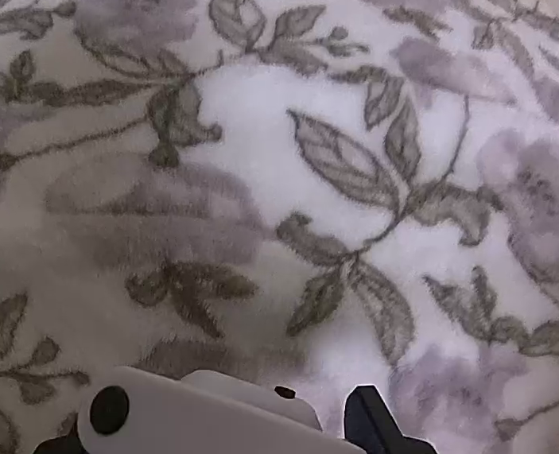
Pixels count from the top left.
lens-to-spot at x=10, y=141 distance (inches): 6
the floral blanket seen at x=153, y=171–the spot at x=5, y=215 distance (inches): 2
the spot at x=413, y=199 range from camera (inches): 7
the floral blanket seen at x=153, y=171 observed depth (inches): 7
